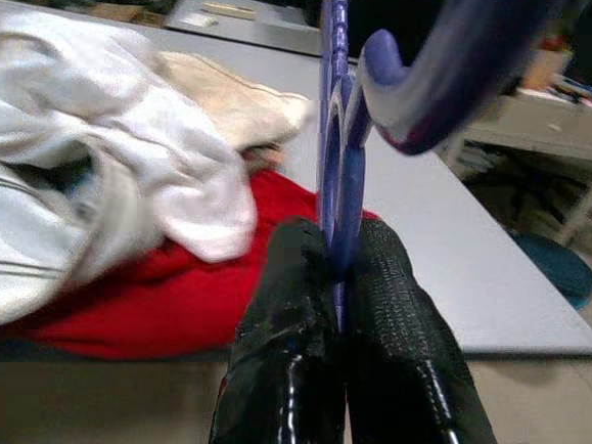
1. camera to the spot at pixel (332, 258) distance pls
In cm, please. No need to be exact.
7 centimeters
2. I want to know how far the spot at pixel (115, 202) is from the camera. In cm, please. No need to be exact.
21 centimeters
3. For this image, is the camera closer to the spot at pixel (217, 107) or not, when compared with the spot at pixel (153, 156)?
no
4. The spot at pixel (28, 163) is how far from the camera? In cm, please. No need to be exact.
24 centimeters
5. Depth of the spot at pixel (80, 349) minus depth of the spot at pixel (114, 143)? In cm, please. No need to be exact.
-4 centimeters
